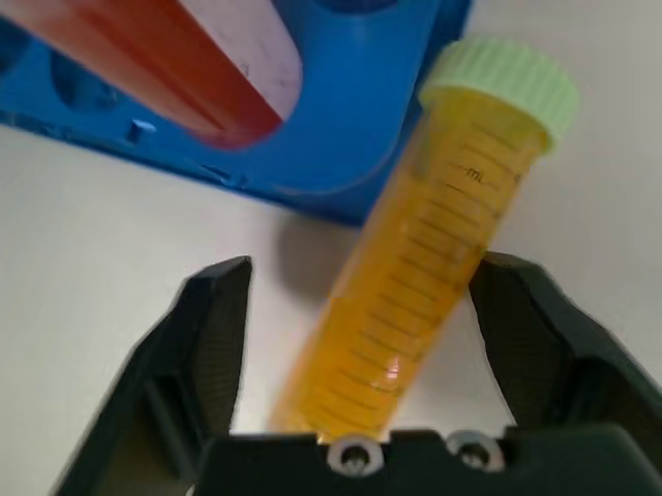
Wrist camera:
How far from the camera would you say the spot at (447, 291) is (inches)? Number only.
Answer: 3.6
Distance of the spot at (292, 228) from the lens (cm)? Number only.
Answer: 12.4
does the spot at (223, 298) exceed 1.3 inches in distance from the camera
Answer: Yes
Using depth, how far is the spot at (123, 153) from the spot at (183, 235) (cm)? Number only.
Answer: 3.5
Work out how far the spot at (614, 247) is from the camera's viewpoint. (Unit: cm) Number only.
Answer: 10.4
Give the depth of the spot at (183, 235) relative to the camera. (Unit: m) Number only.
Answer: 0.133
